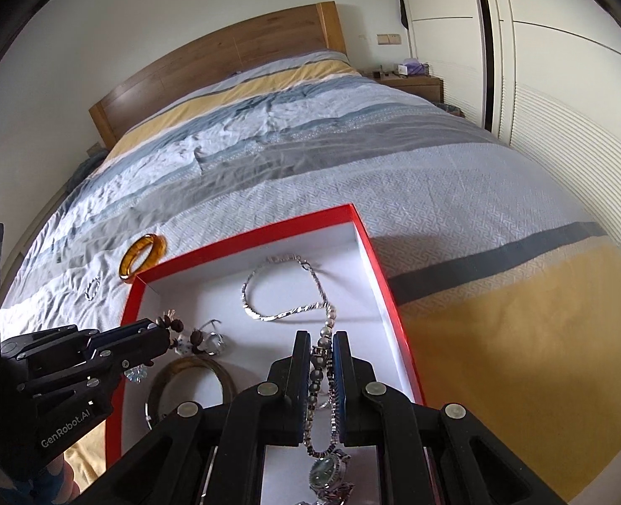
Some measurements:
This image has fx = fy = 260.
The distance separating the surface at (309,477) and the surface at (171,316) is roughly 5.3 inches.
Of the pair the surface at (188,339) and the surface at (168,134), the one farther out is the surface at (168,134).
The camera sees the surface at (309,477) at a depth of 4.0 inches.
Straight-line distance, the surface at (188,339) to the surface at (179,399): 1.8 inches.
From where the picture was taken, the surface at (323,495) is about 3.4 inches away.
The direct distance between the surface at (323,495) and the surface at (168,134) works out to 50.4 inches.
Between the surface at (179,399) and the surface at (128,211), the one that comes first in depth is the surface at (179,399).
